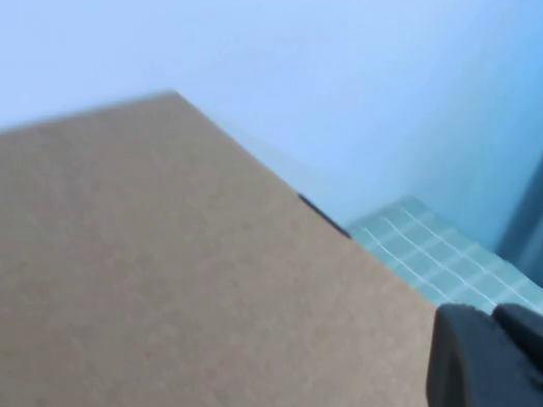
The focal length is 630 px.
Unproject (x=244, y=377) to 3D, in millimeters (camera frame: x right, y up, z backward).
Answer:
(-16, -102, -365)

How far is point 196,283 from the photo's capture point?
1.354ft

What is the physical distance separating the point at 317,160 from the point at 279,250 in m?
0.42

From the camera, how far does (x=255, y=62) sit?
68.2cm

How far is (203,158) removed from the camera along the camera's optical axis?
53.2cm

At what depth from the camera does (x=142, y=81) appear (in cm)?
59.9

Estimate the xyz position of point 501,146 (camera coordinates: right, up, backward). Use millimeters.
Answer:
(435, 108, -1226)

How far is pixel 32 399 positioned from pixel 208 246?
0.517 feet

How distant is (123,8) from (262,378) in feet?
1.14

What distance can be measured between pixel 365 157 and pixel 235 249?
0.53 metres

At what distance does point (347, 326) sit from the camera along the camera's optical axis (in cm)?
40.8

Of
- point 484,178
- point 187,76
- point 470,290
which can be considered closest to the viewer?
point 187,76

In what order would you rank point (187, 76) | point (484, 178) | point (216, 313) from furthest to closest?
1. point (484, 178)
2. point (187, 76)
3. point (216, 313)

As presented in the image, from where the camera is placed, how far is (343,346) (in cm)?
39.5

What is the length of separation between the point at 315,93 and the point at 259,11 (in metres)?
0.16

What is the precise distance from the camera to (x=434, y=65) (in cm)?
91.5

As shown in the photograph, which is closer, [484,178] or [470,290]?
[470,290]

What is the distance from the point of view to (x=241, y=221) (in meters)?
0.47

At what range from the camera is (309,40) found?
0.72 meters

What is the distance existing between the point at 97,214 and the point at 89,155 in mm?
79

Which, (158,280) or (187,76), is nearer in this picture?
(158,280)

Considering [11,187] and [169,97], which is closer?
[11,187]

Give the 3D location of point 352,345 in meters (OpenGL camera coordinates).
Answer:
(0.051, -0.090, -0.397)
